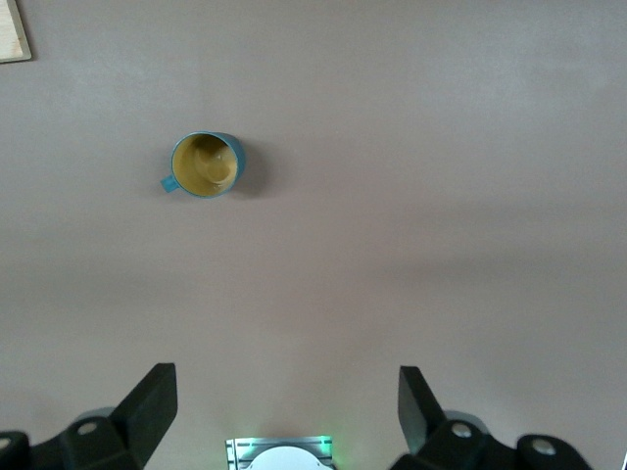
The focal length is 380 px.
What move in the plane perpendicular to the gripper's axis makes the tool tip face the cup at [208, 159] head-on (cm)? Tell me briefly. Correction is 14 cm left and 13 cm up.
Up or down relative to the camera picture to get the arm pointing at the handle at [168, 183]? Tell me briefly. Move up in the image.
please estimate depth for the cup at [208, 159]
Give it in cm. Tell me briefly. Close to 55 cm.
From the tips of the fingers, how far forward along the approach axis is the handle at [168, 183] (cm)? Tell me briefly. Estimated 34 cm.
